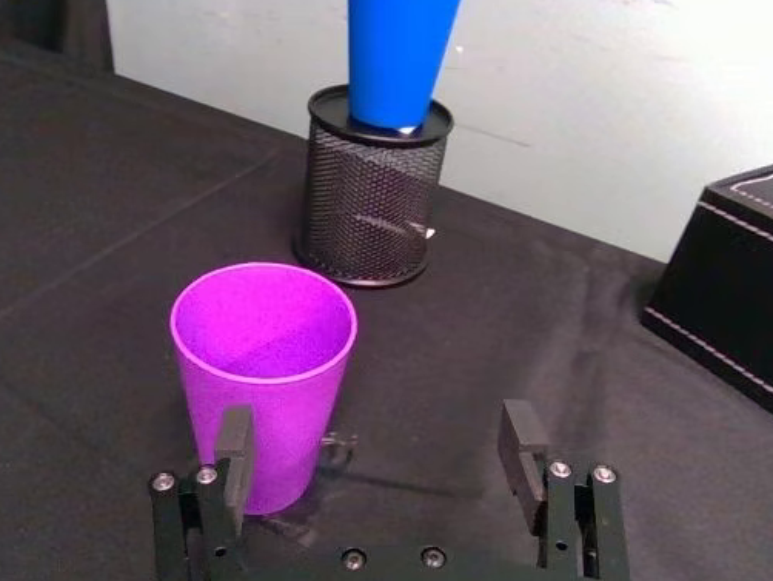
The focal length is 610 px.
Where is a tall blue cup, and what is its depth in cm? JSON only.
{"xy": [404, 2], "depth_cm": 29.3}
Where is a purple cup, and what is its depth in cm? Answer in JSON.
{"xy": [261, 330], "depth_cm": 24.5}
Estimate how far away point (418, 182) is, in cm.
33.9
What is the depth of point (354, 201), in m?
0.340
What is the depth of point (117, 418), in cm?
26.4
